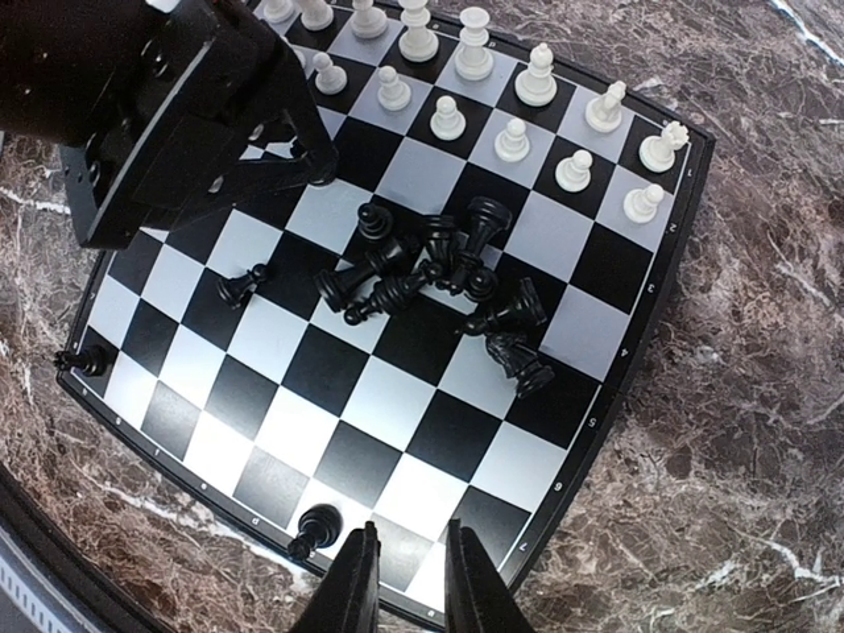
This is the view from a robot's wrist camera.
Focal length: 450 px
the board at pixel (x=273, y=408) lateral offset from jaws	63mm left
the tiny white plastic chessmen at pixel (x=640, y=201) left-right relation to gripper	Right
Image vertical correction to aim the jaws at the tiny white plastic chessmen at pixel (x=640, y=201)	Up
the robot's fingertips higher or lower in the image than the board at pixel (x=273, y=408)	Lower
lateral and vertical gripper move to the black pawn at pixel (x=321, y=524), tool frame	40mm left and 74mm down
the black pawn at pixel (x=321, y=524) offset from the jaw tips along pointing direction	64mm
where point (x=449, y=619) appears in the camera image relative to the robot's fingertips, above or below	Below
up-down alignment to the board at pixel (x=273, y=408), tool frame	35mm down
